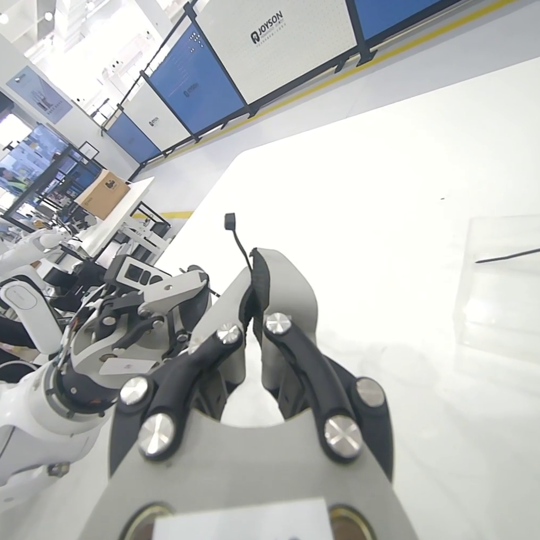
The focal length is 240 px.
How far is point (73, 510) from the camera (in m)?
0.335
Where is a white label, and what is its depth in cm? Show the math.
Position in the image: (291, 533)
Endpoints: (153, 532), (331, 532)
Size in the image = 331 − 153 = 178 px
Real size ≈ 3.3 cm
Distance from the camera = focal length × real size / size in the image = 240 × 3.3 / 178 = 4.4 cm
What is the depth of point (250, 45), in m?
2.145
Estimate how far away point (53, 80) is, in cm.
349.0
